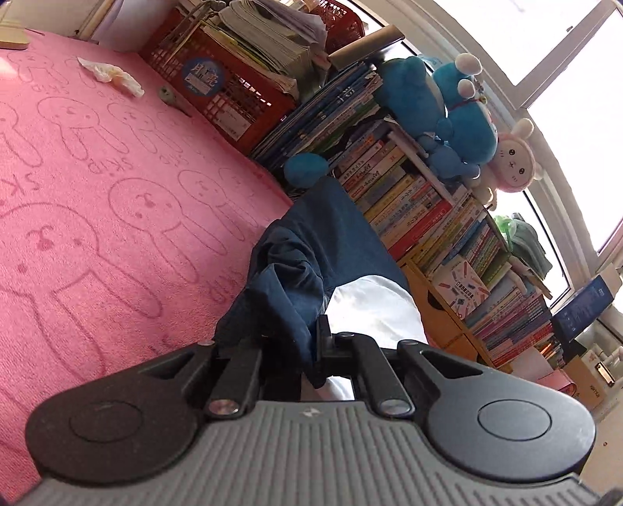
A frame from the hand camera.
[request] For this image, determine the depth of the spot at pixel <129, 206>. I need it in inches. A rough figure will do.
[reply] roughly 7 in
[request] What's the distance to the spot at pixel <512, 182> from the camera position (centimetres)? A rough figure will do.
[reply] roughly 57 cm
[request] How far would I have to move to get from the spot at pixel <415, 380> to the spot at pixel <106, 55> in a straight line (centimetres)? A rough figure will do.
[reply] roughly 60 cm
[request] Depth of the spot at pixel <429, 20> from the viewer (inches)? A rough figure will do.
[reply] roughly 21 in
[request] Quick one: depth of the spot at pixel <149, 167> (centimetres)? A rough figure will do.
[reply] roughly 23 cm
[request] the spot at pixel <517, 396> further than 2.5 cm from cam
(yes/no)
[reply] yes
